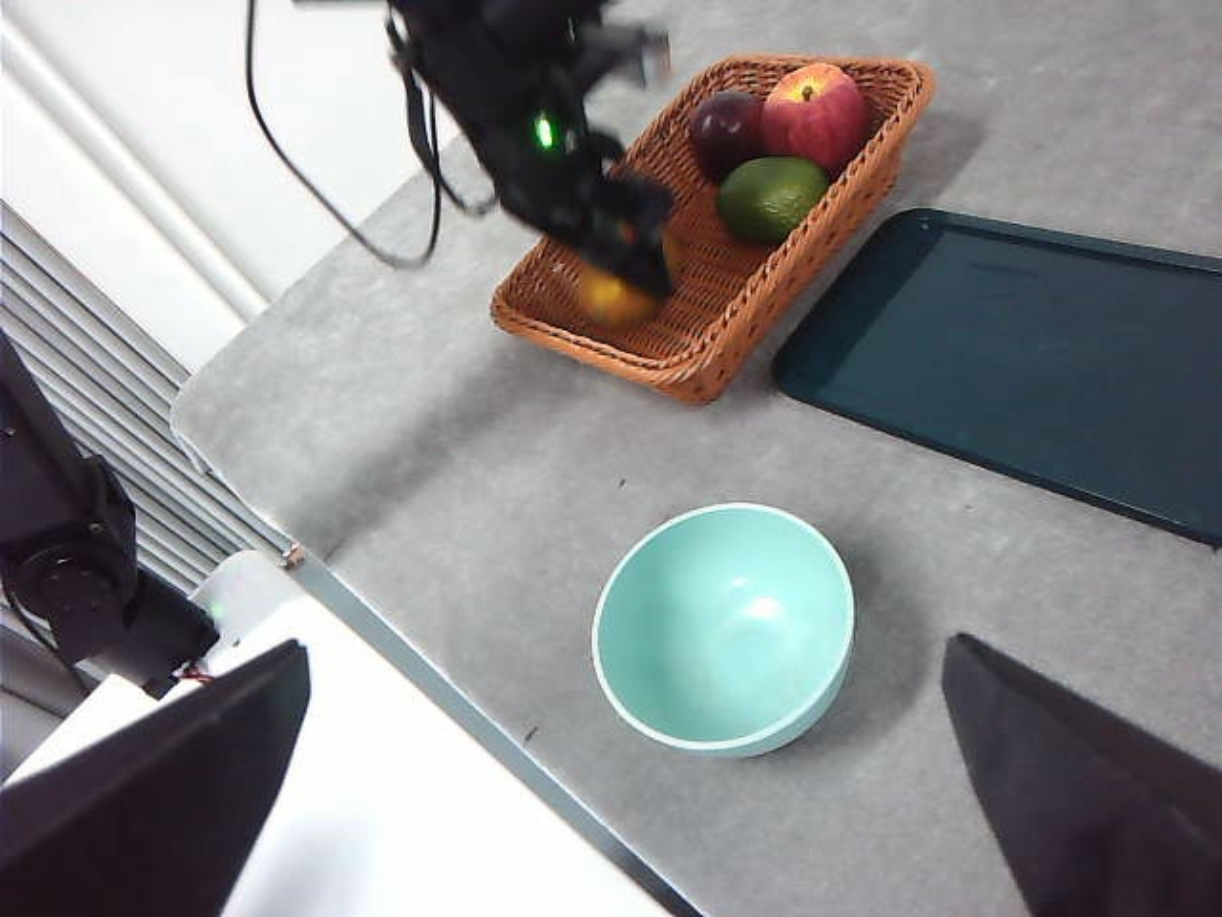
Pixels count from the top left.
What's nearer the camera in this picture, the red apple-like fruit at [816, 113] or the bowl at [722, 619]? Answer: bowl
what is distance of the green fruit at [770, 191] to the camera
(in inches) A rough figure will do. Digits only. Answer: 21
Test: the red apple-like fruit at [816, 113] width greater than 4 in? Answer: No.
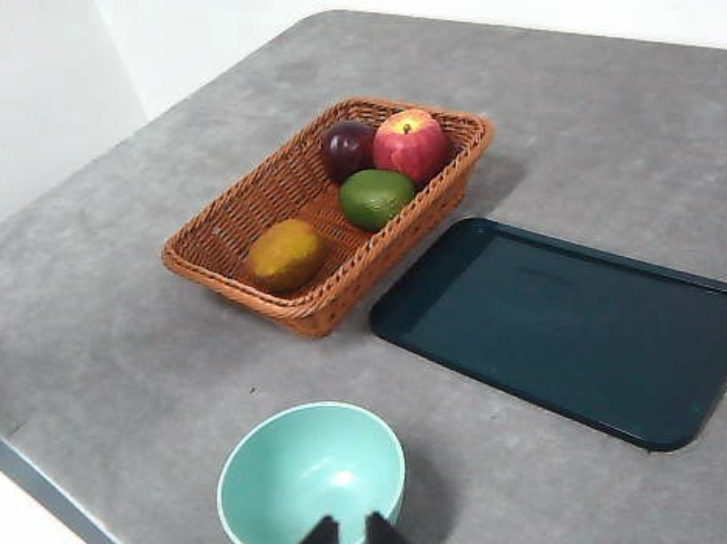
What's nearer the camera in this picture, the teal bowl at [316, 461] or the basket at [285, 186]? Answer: teal bowl
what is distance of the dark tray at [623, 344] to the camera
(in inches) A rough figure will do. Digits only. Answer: 20
